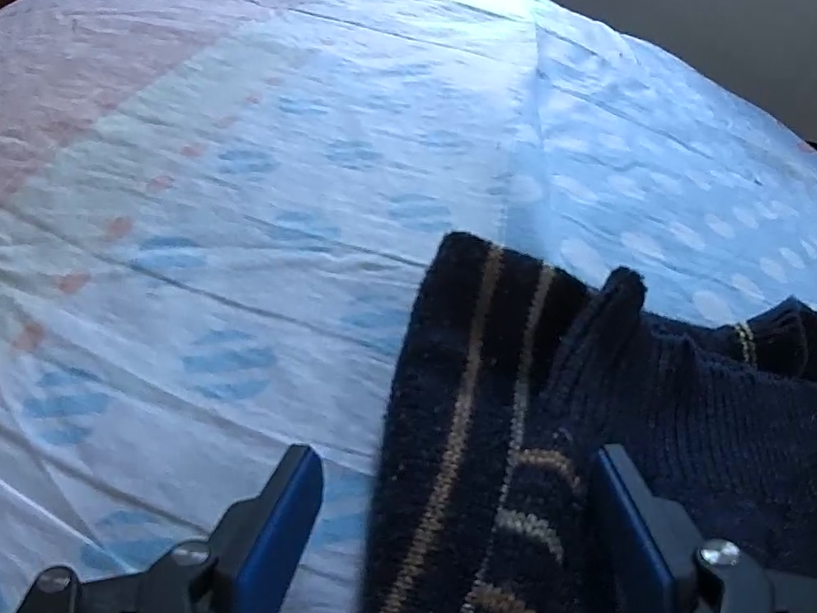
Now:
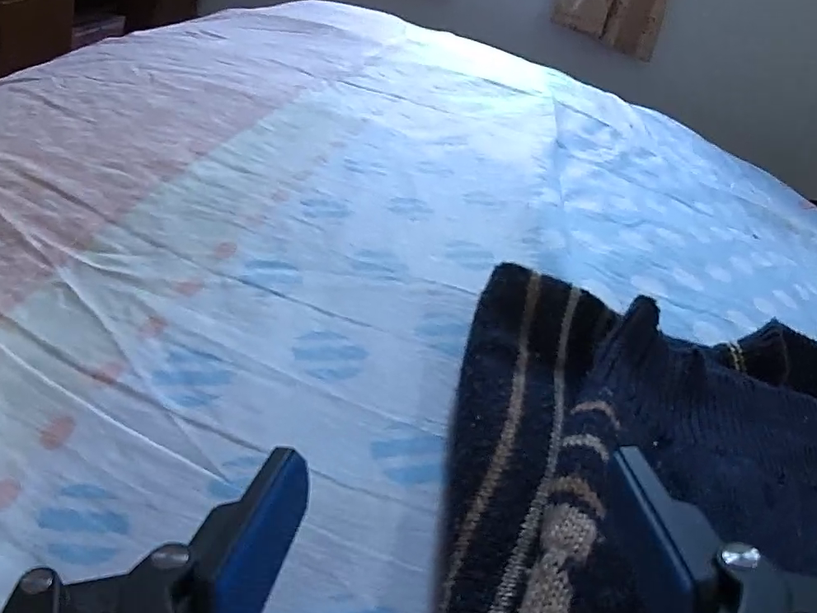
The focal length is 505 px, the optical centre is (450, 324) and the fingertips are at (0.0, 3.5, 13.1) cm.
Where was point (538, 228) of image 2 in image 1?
[510, 175]
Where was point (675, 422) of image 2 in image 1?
[657, 445]
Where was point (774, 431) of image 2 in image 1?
[777, 446]
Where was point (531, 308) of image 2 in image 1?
[487, 297]
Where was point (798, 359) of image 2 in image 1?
out of view
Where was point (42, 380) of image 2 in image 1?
out of view
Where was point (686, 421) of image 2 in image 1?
[671, 441]
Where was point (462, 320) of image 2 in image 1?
[403, 305]
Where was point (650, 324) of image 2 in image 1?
[631, 308]
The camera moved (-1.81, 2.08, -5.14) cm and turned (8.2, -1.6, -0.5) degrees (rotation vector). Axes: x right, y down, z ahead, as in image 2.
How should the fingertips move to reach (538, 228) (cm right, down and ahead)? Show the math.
In image 1: (510, 175)
Lens distortion: too large to triangulate
Estimated depth: about 33.3 cm
Right of the camera: about 6.0 cm
Down from the camera: about -6.4 cm
From the fingertips = (right, down, depth) - fingertips = (6.0, -6.4, 33.3) - (0.0, 3.5, 13.1) = (6.0, -9.9, 20.2) cm
Between the fingers? no
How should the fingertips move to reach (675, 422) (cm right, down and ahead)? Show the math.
In image 1: (657, 445)
Lens distortion: noticeable, but triangulation still works here
With the camera's turn undone = (657, 445) rotated by (-8.2, 1.6, 0.5) degrees = (682, 529)
Parallax in y = 529 - 422 = 107 px
Pixels from centre = 529 - 324 = 205 px
Depth = (focal length * move down - pixels from centre * move ahead) / parallax = (505 * 2.08 - 205 * (-5.14)) / 107 = (1050.4 - (-1053.7)) / 107 = 2104.1 / 107 = 19.7 cm
Right of the camera: about 9.5 cm
Down from the camera: about 4.1 cm
From the fingertips = (right, down, depth) - fingertips = (9.5, 4.1, 19.7) - (0.0, 3.5, 13.1) = (9.5, 0.6, 6.6) cm
Between the fingers? no
